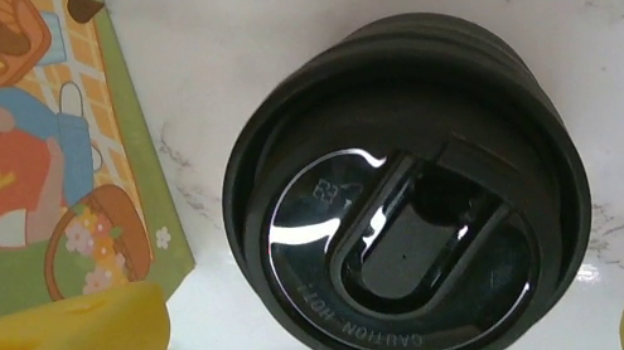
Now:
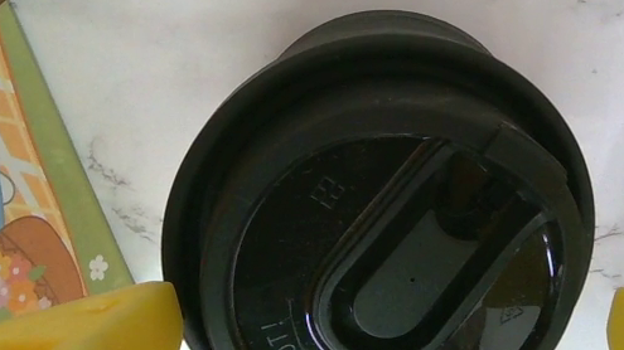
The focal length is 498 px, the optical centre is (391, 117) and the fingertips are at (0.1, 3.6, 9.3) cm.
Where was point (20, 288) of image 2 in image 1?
[103, 243]
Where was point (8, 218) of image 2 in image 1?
[96, 183]
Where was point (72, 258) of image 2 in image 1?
[143, 226]
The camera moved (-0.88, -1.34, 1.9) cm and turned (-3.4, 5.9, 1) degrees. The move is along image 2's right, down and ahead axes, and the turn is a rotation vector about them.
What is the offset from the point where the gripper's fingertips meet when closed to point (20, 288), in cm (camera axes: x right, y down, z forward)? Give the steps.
In image 1: (103, 243)
Lens distortion: small
Corrected for the turn = (103, 243) rotated by (3.4, -5.9, -1) degrees = (37, 225)
Parallax in y = 225 - 288 = -63 px
Pixels from centre = 225 - 117 = 108 px
Depth = (focal length * move down - pixels from centre * move ahead) / parallax = (498 * (-1.34) - 108 * 1.9) / (-63) = (-667.32 - 205.2) / (-63) = -872.52 / (-63) = 13.8 cm
Right of the camera = (x - centre x) * depth / focal length = (20 - 391) * 13.8 / 498 = -10.3 cm
Down from the camera = (y - centre y) * depth / focal length = (288 - 117) * 13.8 / 498 = 4.7 cm
From the fingertips = (right, down, depth) - fingertips = (-10.3, 4.7, 13.8) - (0.1, 3.6, 9.3) = (-10.4, 1.1, 4.5) cm
Is that point where the fingertips would close? no
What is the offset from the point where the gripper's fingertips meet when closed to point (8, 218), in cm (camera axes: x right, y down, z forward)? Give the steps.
In image 1: (96, 183)
Lens distortion: small
Corrected for the turn = (96, 183) rotated by (3.4, -5.9, -1) degrees = (25, 163)
Parallax in y = 163 - 218 = -55 px
Pixels from centre = 163 - 117 = 46 px
Depth = (focal length * move down - pixels from centre * move ahead) / parallax = (498 * (-1.34) - 46 * 1.9) / (-55) = (-667.32 - 87.4) / (-55) = -754.72 / (-55) = 13.7 cm
Right of the camera ≈ -10.7 cm
Down from the camera ≈ 2.8 cm
From the fingertips = (right, down, depth) - fingertips = (-10.7, 2.8, 13.7) - (0.1, 3.6, 9.3) = (-10.8, -0.8, 4.4) cm
Is that point where the fingertips would close? no
